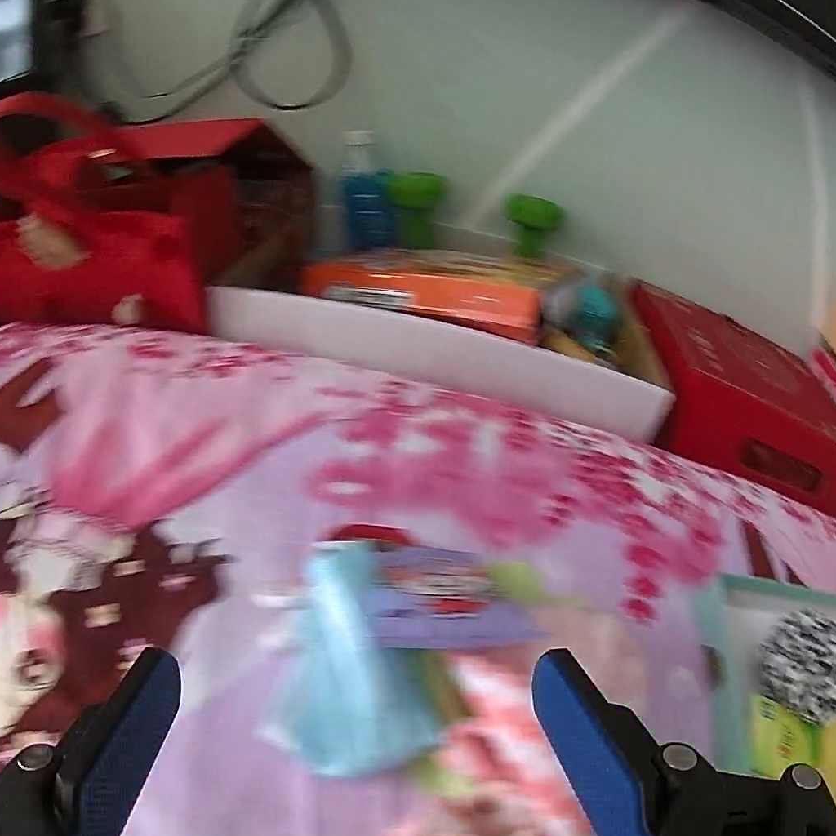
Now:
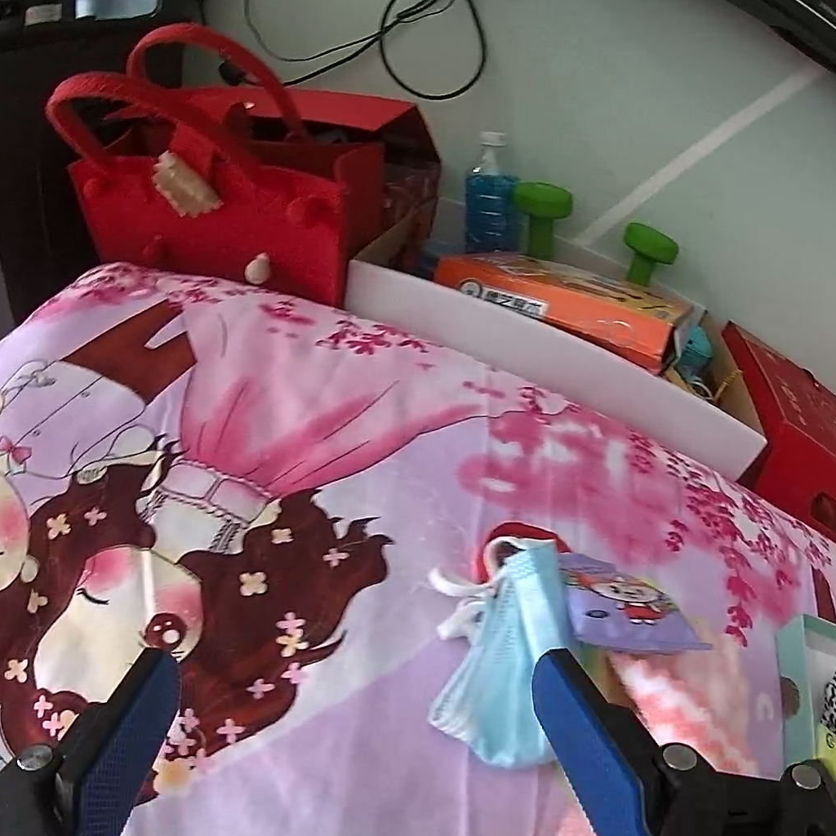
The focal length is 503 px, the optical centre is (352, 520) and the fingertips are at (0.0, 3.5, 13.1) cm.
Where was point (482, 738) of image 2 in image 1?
[316, 748]
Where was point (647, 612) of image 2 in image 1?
[468, 605]
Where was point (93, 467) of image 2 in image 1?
out of view
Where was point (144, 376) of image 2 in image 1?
[20, 434]
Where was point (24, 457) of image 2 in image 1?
out of view
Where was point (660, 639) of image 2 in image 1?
[484, 633]
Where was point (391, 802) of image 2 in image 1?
[231, 813]
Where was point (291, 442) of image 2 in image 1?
[144, 476]
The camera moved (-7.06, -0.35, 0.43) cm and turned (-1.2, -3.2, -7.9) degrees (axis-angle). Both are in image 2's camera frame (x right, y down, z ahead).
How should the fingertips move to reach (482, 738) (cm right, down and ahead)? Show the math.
In image 1: (316, 748)
Lens distortion: too large to triangulate
Depth by eye ~ 18.1 cm
Right of the camera ~ 5.2 cm
Down from the camera ~ 8.6 cm
Offset = (right, down, depth) - fingertips = (5.2, 8.6, 18.1) - (0.0, 3.5, 13.1) = (5.2, 5.1, 5.0) cm
Between the fingers? no
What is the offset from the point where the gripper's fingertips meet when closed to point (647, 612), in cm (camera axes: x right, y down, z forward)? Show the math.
In image 1: (468, 605)
Lens distortion: too large to triangulate
Depth by eye ~ 17.2 cm
Right of the camera ~ 11.7 cm
Down from the camera ~ 3.7 cm
Offset = (right, down, depth) - fingertips = (11.7, 3.7, 17.2) - (0.0, 3.5, 13.1) = (11.7, 0.2, 4.1) cm
Between the fingers? no
